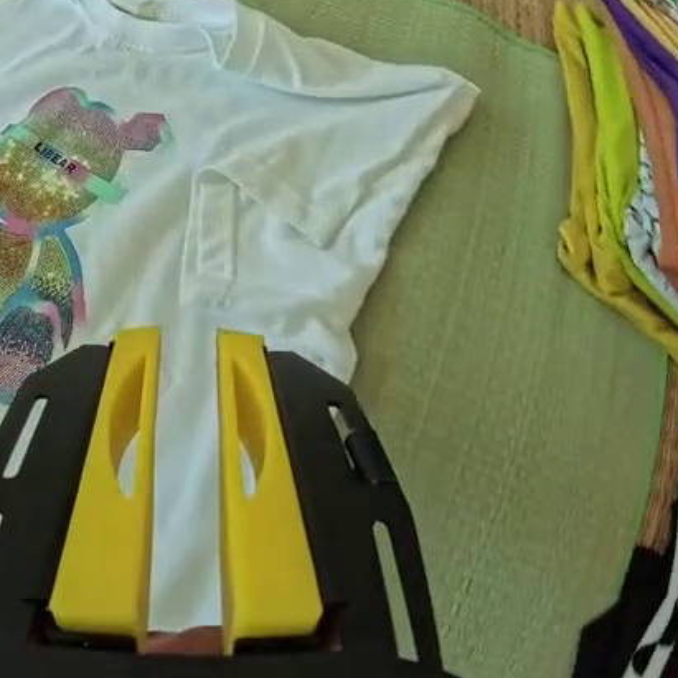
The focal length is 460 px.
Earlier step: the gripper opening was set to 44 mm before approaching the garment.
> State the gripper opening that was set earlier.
44 mm
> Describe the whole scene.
A yellow and black gripper is held over a white short-sleeved garment with a colorful, glittery bear design on its front. To the right is a group of folded fabric items in yellow, lime, orange and purple, and black and white fabric shows in the lower right corner.
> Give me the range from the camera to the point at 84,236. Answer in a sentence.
From where the picture was taken, the point at 84,236 is about 25.1 cm away.
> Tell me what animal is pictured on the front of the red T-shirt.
The T-shirt is white, not red, and it has a bear on it.
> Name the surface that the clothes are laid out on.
The white garment lies on a green woven mat, with a brown woven surface showing beyond its edges.
